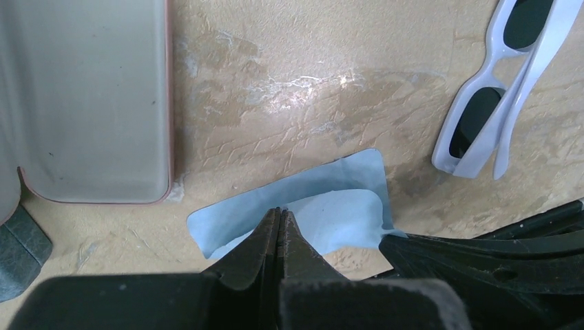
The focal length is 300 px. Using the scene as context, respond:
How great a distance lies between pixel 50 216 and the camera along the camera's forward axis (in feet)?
0.568

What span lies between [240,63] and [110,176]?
0.099 metres

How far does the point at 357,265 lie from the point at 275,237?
166mm

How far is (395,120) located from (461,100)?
0.145 feet

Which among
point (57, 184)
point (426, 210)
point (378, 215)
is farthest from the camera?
point (426, 210)

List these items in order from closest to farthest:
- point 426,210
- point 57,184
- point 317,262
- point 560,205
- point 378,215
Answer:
point 317,262 < point 57,184 < point 378,215 < point 426,210 < point 560,205

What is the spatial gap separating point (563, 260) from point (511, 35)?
131 millimetres

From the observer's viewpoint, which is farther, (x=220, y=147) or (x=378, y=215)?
(x=378, y=215)

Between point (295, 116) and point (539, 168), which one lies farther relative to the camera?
point (539, 168)

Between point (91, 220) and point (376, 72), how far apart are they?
7.65 inches

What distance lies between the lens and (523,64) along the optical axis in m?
0.168

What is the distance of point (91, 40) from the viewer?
13.8cm

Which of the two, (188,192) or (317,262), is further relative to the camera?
(188,192)

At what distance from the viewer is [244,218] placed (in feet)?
0.653

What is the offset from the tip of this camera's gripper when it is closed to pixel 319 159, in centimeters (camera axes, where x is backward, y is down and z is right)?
(-4.5, -3.0, 2.3)

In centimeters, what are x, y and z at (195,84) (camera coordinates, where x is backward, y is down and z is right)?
(-15.7, -4.4, -5.4)

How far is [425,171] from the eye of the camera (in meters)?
0.217

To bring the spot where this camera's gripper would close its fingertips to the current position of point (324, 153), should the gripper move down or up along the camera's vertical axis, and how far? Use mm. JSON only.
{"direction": "up", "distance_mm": 33}

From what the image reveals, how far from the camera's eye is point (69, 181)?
0.162 meters

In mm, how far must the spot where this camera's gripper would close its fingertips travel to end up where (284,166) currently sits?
49

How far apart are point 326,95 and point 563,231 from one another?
266mm

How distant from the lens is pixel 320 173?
198mm

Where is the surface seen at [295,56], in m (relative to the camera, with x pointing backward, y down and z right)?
(-0.161, -0.061, -0.001)

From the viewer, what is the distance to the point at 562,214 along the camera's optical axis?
0.883 feet

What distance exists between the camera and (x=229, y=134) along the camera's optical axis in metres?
0.173

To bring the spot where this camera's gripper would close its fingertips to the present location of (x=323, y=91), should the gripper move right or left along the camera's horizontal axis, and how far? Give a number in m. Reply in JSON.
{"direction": "right", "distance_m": 0.024}

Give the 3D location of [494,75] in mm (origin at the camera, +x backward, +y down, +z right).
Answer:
(-187, -59, 127)
